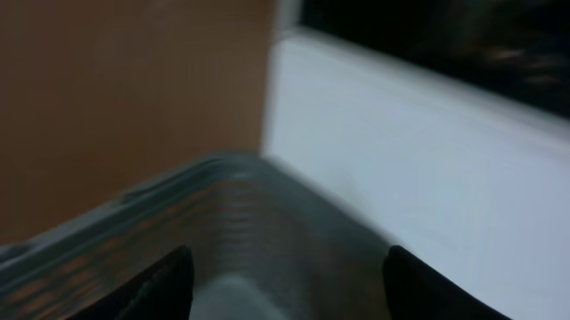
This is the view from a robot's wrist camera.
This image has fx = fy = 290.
What's the distance from my viewpoint to the grey basket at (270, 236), in centimetres? Leave out the unit. Answer: 43.0
Relative to the hand, does the grey basket fall on the left or right? Answer: left
